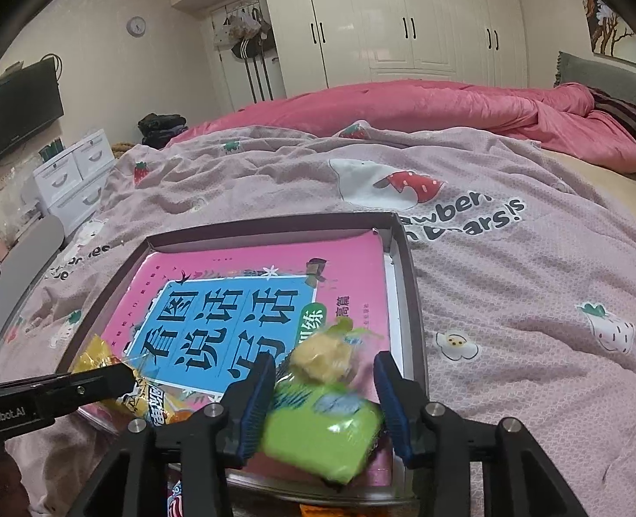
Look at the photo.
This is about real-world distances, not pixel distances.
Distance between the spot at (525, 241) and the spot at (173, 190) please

About 499mm.

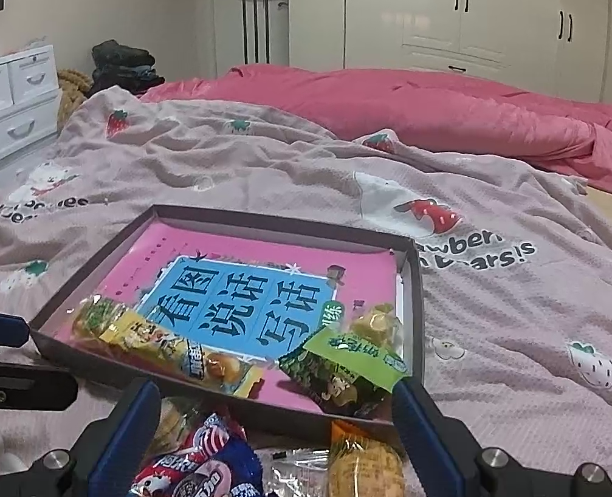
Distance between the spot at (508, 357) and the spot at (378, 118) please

About 570mm.

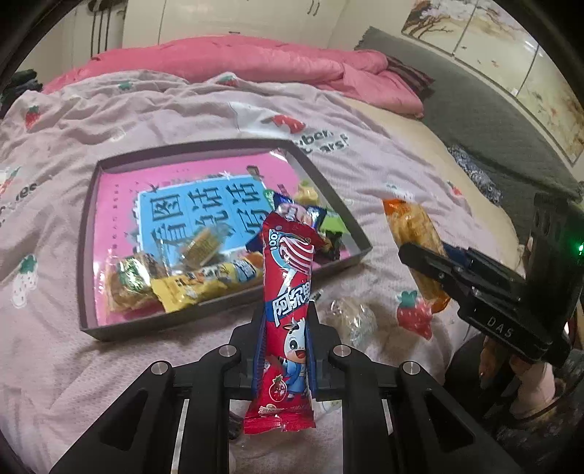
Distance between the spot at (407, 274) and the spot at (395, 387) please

About 233mm.

